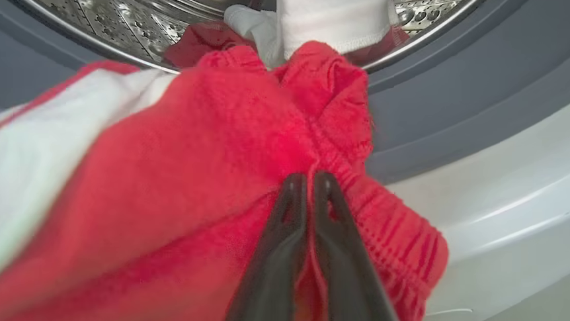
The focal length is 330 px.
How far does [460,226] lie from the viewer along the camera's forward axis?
18.2 centimetres

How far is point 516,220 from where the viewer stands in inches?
6.94

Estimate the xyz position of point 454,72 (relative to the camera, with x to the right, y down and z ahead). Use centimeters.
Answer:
(9.1, -4.7, 16.5)

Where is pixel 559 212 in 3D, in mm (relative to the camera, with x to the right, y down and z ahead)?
(152, 29, 169)

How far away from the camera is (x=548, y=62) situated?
122 mm

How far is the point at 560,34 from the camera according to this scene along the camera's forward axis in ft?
0.393

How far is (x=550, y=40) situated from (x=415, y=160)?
0.077 metres

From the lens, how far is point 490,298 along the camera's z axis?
0.882ft

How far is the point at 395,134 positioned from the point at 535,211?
0.090 m

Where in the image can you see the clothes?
[184, 182]

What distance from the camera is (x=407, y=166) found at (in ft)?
0.503

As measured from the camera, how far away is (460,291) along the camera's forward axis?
23.7cm

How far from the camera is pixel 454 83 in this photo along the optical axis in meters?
0.161
